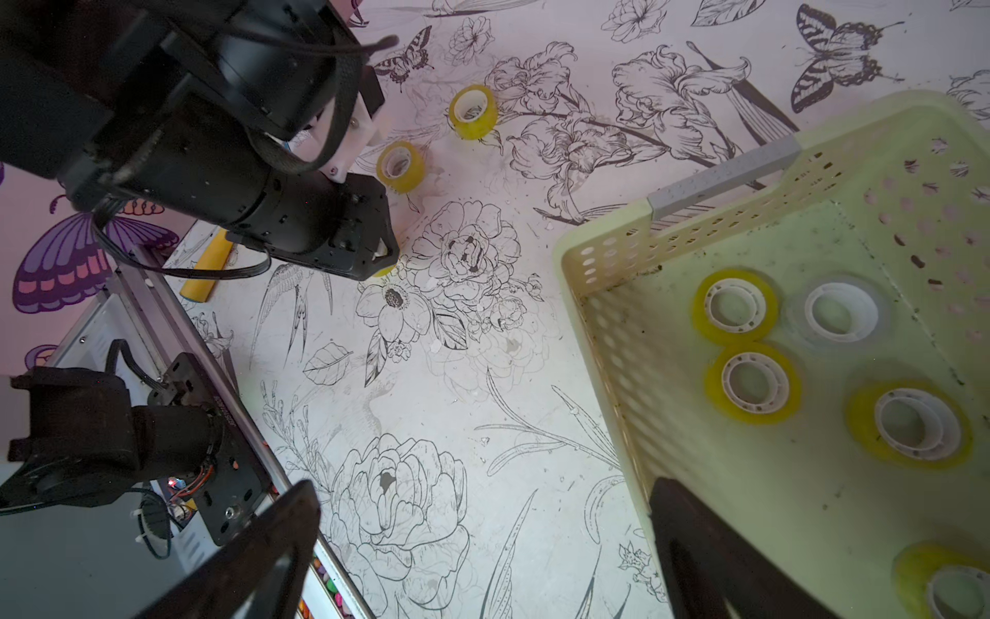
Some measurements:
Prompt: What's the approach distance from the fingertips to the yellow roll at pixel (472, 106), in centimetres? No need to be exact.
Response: about 36 centimetres

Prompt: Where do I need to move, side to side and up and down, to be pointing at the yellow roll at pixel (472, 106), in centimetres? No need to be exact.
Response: left by 2 centimetres, up by 10 centimetres

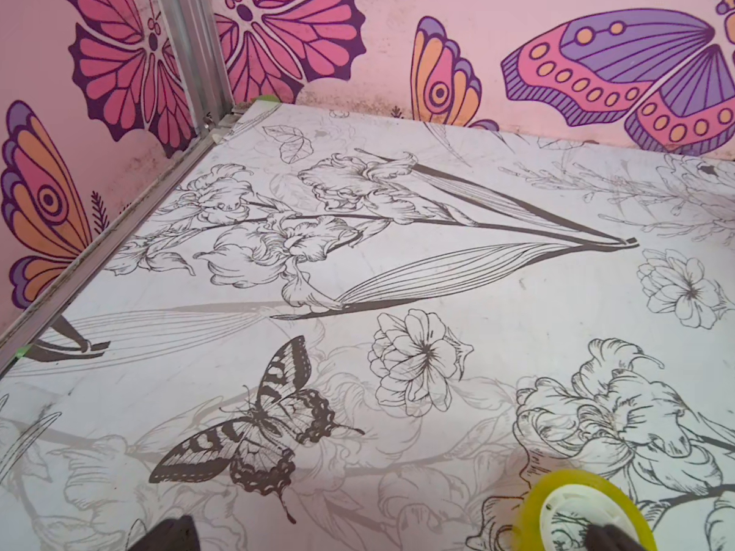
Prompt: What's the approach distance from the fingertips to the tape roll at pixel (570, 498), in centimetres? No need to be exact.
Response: about 5 centimetres

